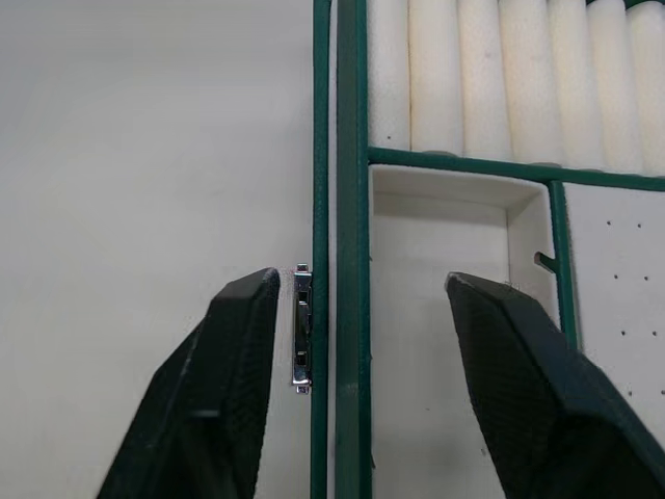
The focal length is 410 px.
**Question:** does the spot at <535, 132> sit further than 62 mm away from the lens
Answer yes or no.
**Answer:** Yes.

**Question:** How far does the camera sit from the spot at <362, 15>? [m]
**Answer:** 0.116 m.

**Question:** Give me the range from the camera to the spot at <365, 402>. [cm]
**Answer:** 8.5 cm.

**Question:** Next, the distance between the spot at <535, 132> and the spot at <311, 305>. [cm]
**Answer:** 8.8 cm.

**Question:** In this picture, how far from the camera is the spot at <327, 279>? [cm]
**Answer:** 10.8 cm.

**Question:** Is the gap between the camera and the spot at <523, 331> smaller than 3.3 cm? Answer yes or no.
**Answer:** No.

